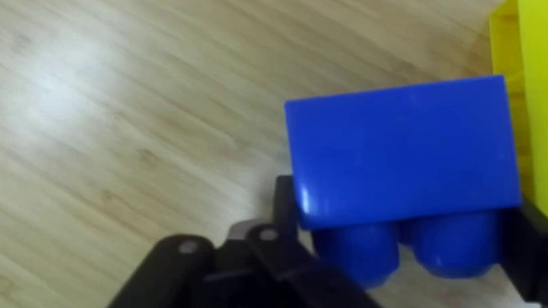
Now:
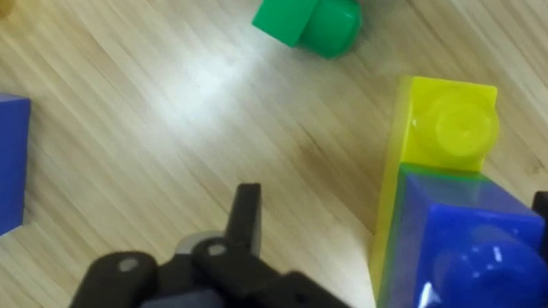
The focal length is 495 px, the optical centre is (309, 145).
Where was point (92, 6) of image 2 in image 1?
out of view
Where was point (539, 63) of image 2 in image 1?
out of view
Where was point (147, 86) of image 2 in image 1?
out of view
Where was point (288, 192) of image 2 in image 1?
out of view
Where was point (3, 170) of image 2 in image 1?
out of view
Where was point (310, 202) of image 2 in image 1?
out of view
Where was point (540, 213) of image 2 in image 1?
on the gripper
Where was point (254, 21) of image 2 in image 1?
out of view
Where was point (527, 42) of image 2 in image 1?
out of view
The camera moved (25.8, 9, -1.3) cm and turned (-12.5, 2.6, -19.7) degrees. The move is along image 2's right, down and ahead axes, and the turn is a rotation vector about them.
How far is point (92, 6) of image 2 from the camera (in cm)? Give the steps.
In image 1: out of view, so can't triangulate
Depth ~ 22.1 cm
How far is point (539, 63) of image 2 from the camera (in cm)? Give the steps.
In image 1: out of view, so can't triangulate
Depth ~ 21.6 cm
